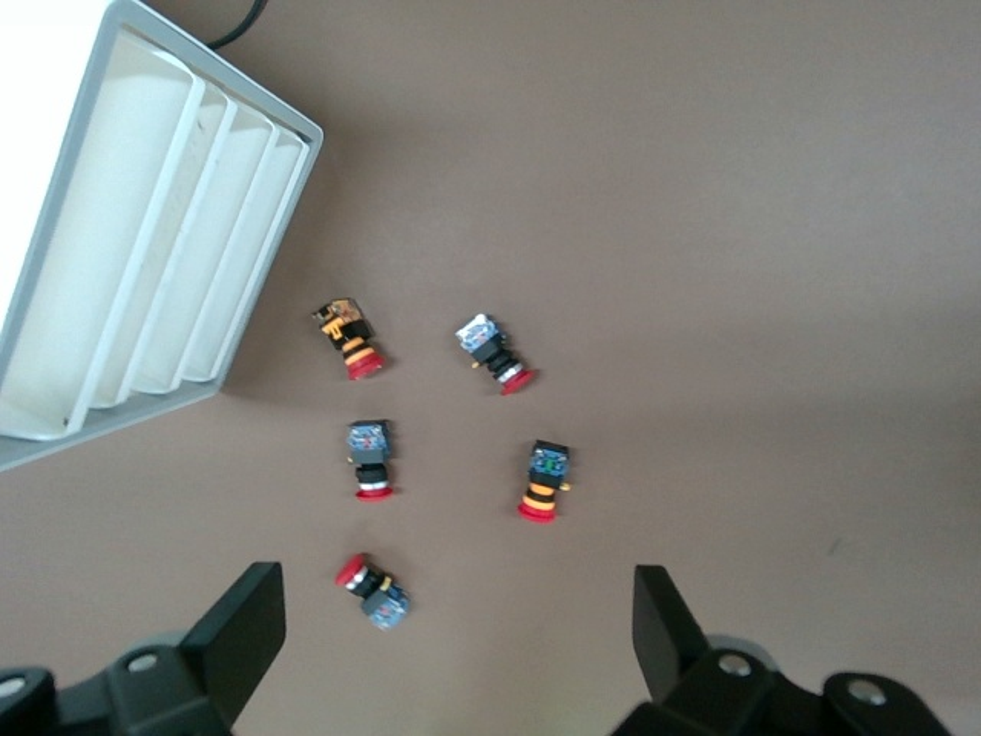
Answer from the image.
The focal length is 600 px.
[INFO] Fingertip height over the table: 43.2 centimeters
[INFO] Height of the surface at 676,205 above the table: 0.0 centimeters
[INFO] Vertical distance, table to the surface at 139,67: 25.3 centimeters
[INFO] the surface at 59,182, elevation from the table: 28.4 centimeters
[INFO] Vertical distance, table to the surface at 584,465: 0.0 centimeters
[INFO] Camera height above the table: 58.3 centimeters
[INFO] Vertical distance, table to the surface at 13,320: 28.3 centimeters
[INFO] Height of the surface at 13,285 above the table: 28.8 centimeters
